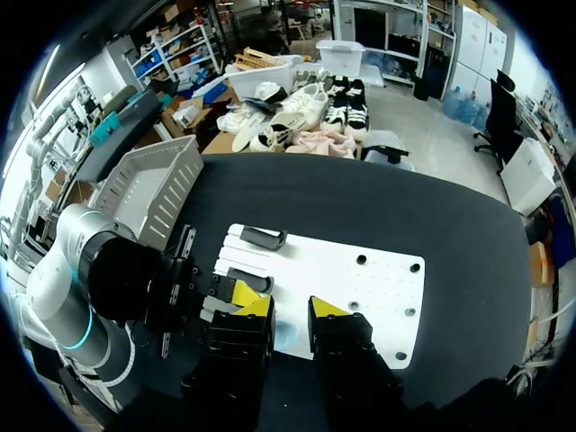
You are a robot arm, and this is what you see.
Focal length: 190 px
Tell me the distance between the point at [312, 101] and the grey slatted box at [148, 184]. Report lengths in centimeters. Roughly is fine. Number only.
73
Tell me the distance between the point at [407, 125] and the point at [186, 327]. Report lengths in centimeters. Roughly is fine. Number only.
217
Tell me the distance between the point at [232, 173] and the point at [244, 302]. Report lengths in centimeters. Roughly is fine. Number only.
29
